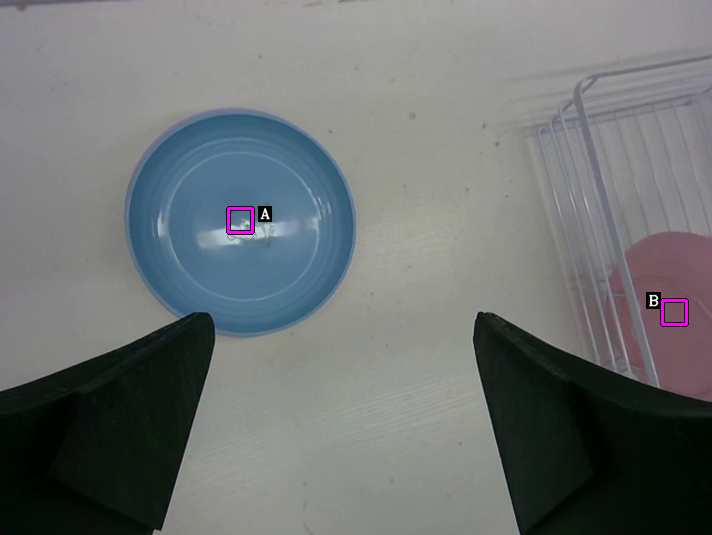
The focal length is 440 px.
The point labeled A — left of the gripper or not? yes
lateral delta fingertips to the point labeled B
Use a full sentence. The off-center distance of the point labeled B from the gripper centerline is 0.300 metres right.
